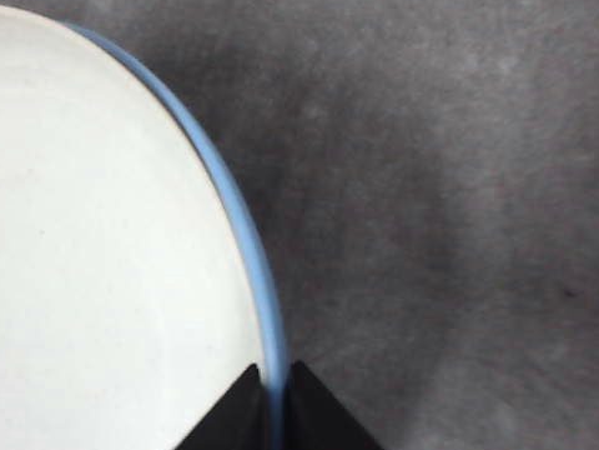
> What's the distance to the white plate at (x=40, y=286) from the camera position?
Looks like 14 cm.
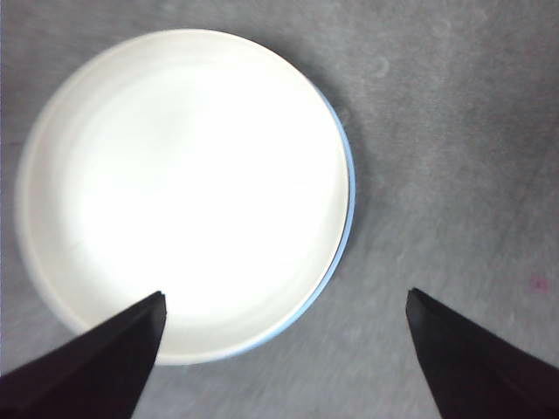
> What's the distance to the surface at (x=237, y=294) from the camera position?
Looks like 25 cm.
